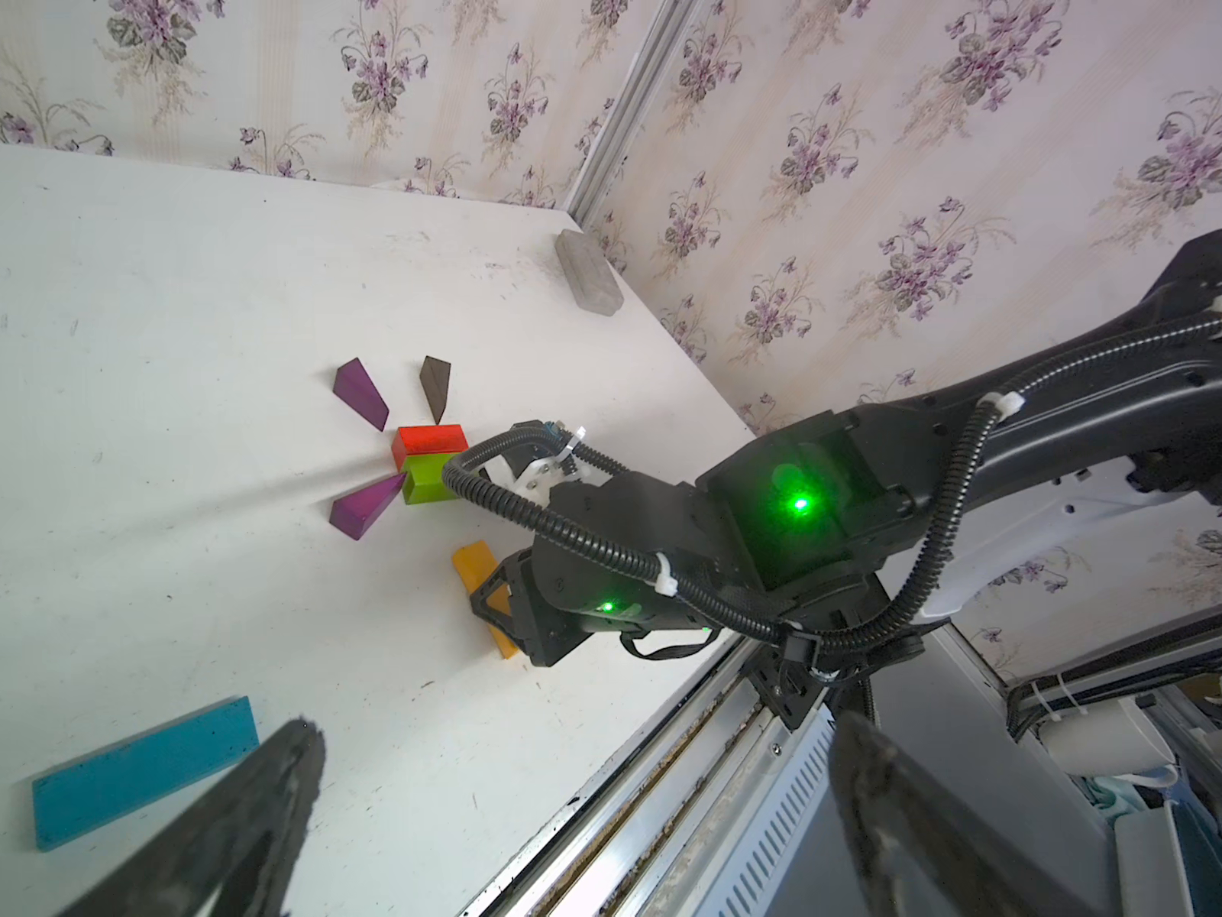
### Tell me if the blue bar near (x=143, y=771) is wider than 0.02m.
Yep.

